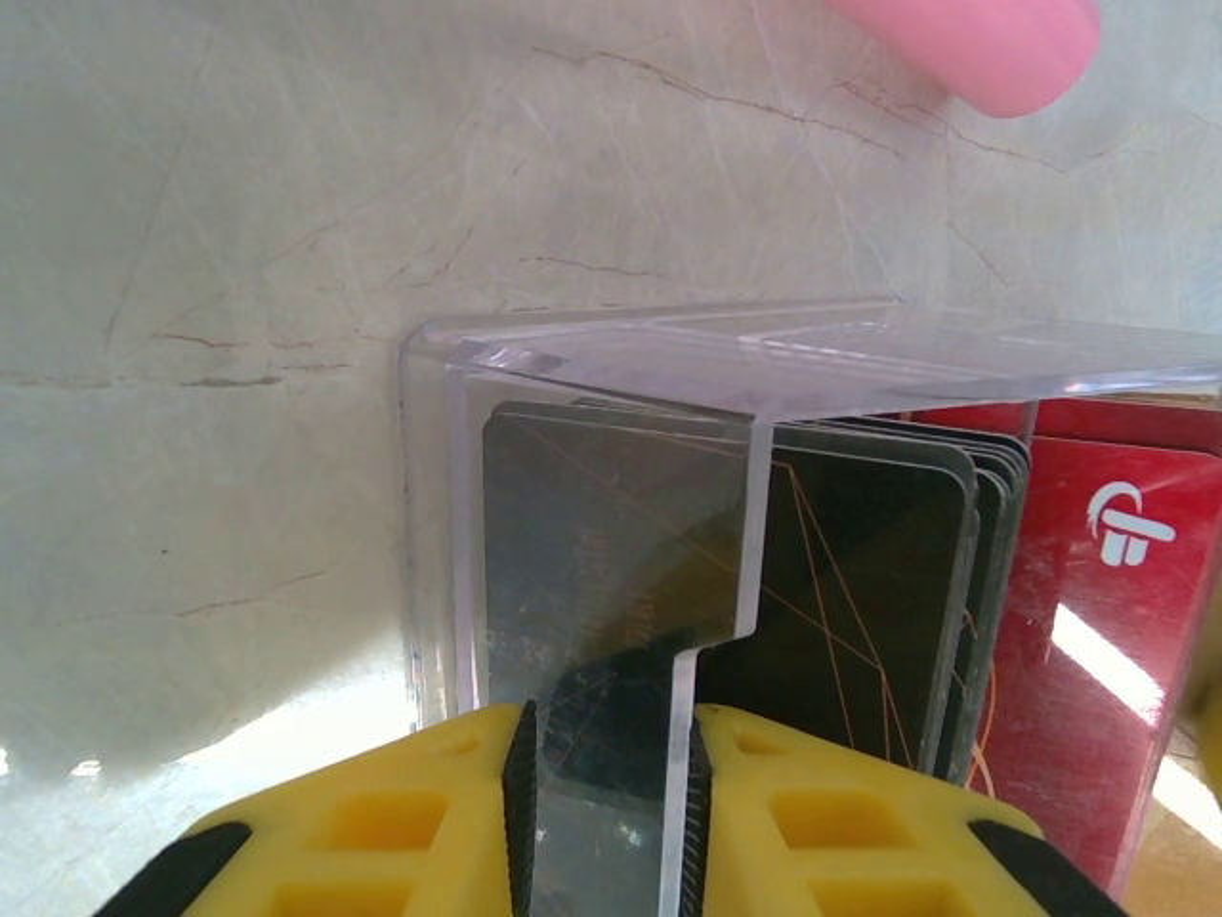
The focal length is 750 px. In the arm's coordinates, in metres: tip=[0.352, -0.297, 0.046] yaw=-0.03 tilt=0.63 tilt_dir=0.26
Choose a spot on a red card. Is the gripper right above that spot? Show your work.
Red card: at (1106, 612)
Spot straight below the gripper: (606, 744)
Gap right in the picture ≈ 0.054 m
Gap up in the picture ≈ 0.016 m
Picture right, in the arm's axes = (cos(yaw), sin(yaw)) = (cos(-0.03), sin(-0.03)) = (1.000, -0.030)
Picture up, in the arm's axes = (-sin(yaw), cos(yaw)) = (0.030, 1.000)
Move = gap right × picture right + gap up × picture up = 0.054 × (1.000, -0.030) + 0.016 × (0.030, 1.000) = (0.054, 0.014) m
Goal = tip + move = (0.352, -0.297) + (0.054, 0.014) = (0.406, -0.283) m
Distance to move = √(0.054² + 0.014²) = 0.056 m
Lined up (within 0.02 m)? 0.056 ≥ 0.02, so no
